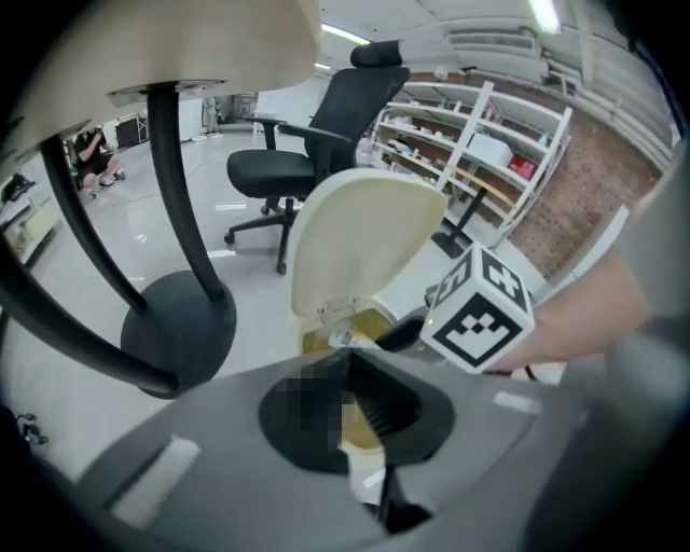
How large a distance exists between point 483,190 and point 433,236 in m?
0.639

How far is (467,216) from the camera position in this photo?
4.214ft

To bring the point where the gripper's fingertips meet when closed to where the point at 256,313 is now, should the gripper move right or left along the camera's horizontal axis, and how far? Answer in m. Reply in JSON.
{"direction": "left", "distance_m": 0.370}

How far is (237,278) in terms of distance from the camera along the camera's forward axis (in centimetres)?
66.2

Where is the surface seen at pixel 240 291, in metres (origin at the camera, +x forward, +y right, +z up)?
(0.630, -0.457, -0.102)

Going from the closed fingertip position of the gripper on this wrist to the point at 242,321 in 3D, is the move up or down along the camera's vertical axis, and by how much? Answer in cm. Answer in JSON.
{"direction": "down", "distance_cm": 15.4}

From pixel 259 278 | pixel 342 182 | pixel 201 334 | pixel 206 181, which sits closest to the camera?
pixel 342 182

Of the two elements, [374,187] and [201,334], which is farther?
[201,334]

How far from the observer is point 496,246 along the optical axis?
170.0cm

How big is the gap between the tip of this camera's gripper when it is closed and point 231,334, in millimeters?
606

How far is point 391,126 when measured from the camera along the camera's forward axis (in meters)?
2.260

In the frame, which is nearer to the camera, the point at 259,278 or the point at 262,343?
the point at 262,343

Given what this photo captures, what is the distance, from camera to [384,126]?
262.3 centimetres

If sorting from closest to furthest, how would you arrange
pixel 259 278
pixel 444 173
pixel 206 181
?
pixel 259 278
pixel 206 181
pixel 444 173

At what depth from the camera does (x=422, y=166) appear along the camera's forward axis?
2397 mm

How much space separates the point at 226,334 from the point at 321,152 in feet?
2.293

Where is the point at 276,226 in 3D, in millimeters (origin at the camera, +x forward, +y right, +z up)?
(979, -448, 264)

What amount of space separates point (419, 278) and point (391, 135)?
3352 mm

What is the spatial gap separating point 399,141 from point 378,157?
0.556 meters

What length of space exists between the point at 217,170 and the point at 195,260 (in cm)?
182.3

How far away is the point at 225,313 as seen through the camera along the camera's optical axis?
1.754 feet

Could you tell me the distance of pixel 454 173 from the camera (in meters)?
1.685

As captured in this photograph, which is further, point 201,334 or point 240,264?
point 240,264

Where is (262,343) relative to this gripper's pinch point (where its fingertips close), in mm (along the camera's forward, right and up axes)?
(412, -313, -220)

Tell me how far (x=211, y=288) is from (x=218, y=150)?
10.437 ft

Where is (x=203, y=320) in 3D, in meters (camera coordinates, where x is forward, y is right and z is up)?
(0.480, -0.538, -0.198)

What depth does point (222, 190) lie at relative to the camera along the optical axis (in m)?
1.153
